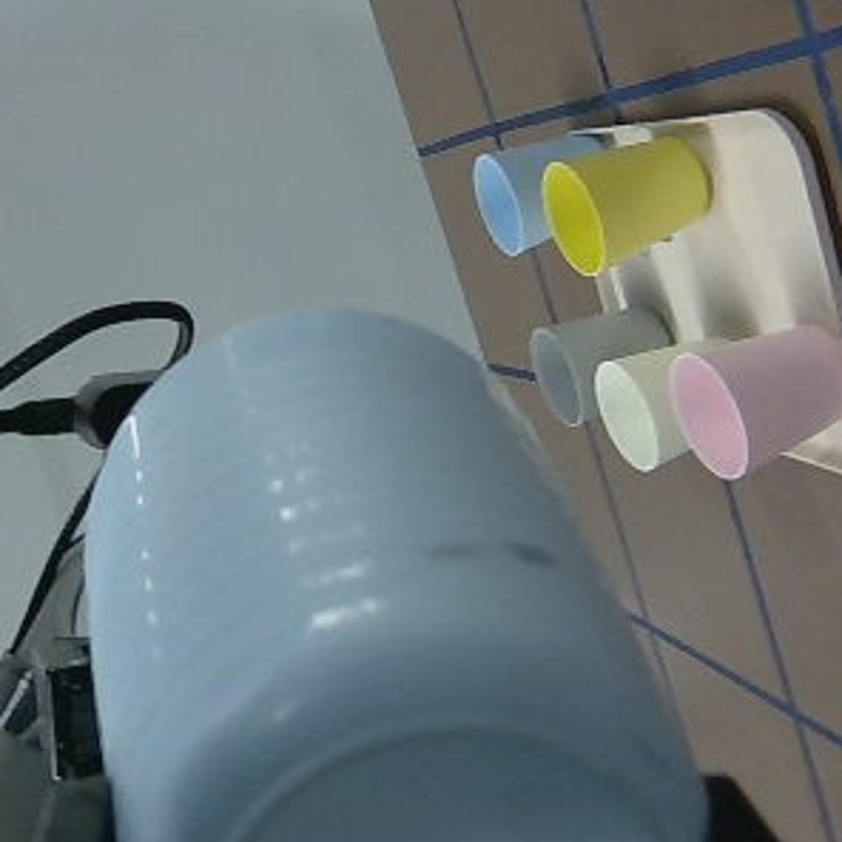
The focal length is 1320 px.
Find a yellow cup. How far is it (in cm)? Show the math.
Pixel: (621, 197)
Opposite edges: (553, 229), (698, 156)
Size in the image = √((698 − 553)² + (229 − 156)²) = 162 px
True size ≈ 10.4 cm
Distance = focal length × true size / size in the image = 1320 × 10.4 / 162 = 84.7 cm
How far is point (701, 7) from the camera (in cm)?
77.8
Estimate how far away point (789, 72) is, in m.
0.72
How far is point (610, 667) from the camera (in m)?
0.13
